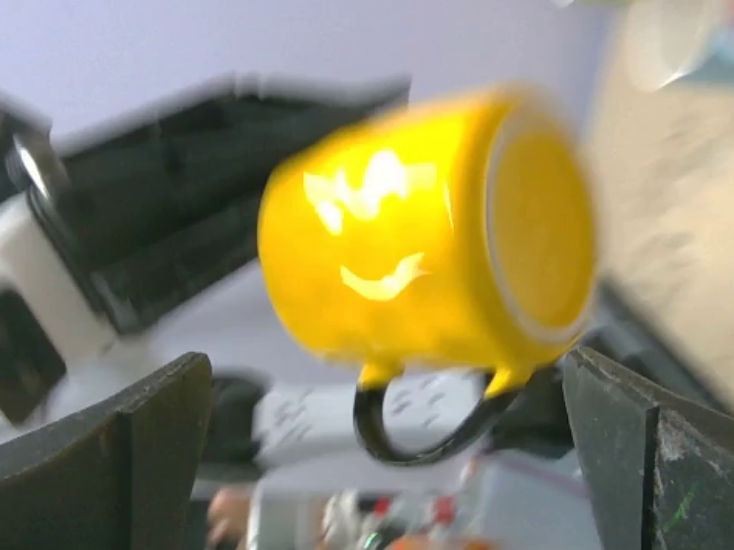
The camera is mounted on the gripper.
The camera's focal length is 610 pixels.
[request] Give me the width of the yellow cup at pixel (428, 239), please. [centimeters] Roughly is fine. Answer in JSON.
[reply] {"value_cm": 11}
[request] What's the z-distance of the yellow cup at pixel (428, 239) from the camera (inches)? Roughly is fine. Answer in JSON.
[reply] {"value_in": 6}
